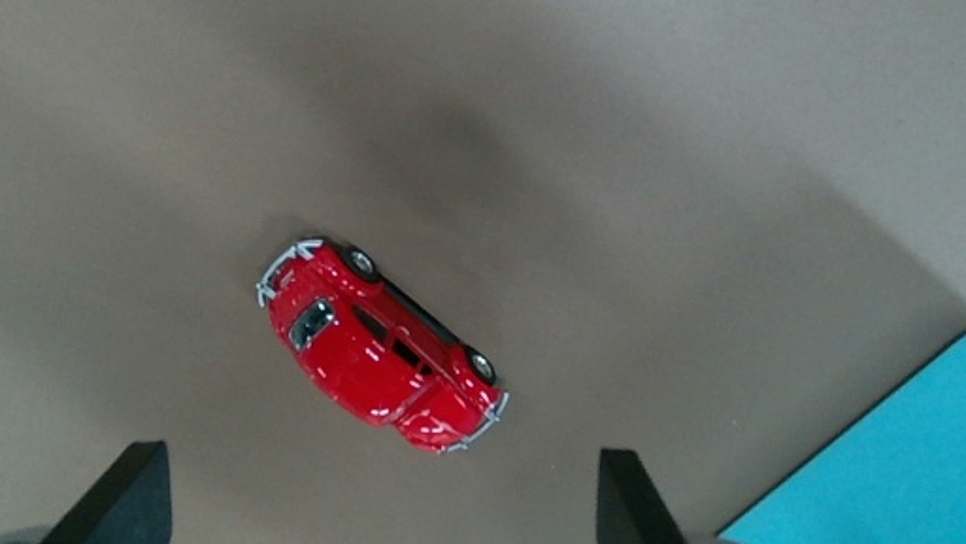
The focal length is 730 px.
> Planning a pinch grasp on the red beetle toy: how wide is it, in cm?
roughly 5.1 cm
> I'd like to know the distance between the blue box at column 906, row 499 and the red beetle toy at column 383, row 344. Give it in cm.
roughly 20.8 cm
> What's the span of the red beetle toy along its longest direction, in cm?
roughly 11.2 cm
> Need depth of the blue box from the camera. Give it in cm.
roughly 27.5 cm
